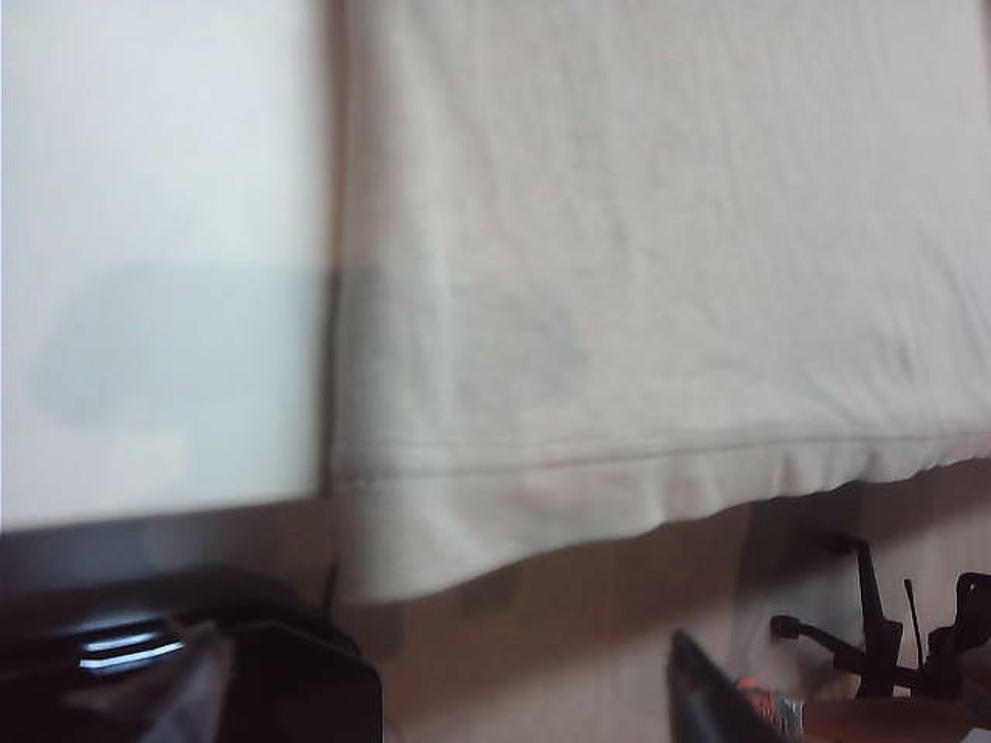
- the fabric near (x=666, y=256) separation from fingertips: 131 millimeters.
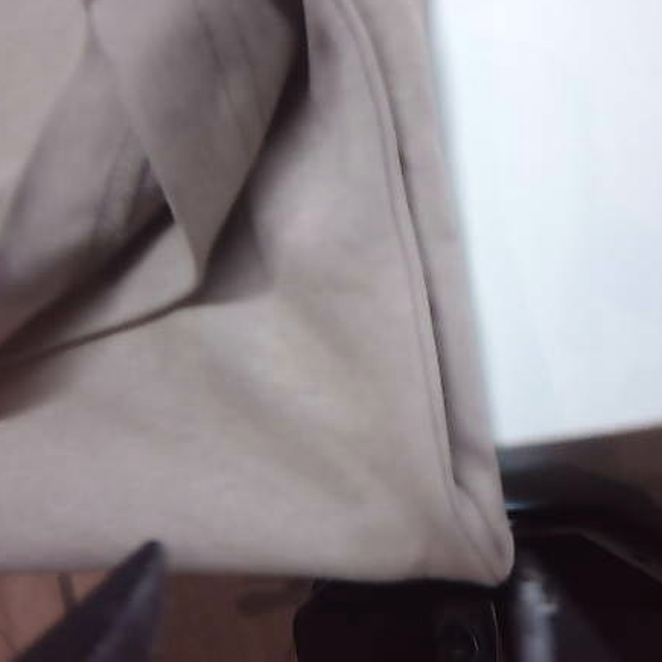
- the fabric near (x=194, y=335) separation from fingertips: 84 millimeters.
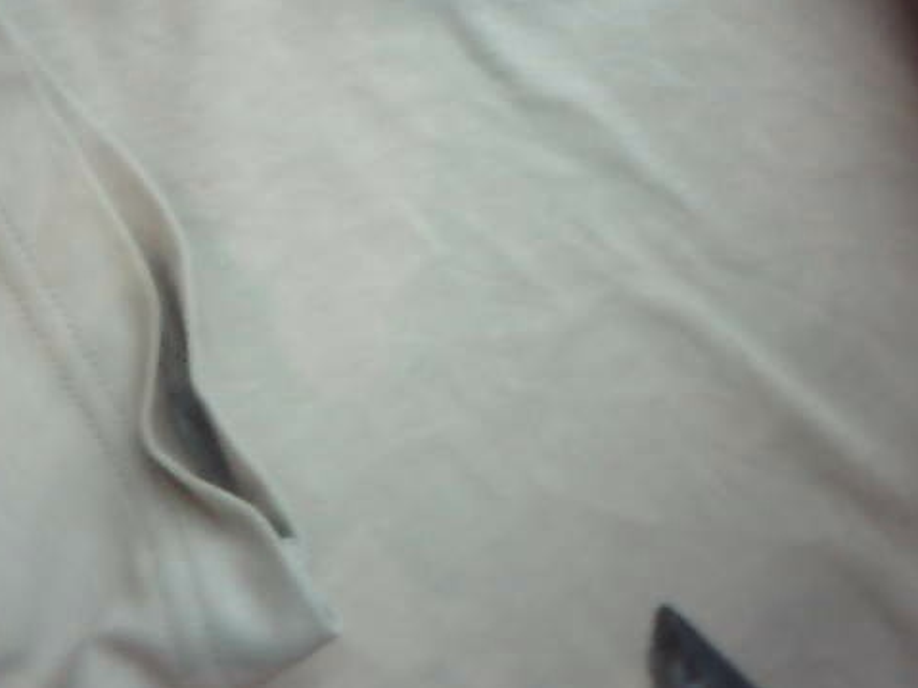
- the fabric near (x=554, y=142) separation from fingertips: 167 millimeters.
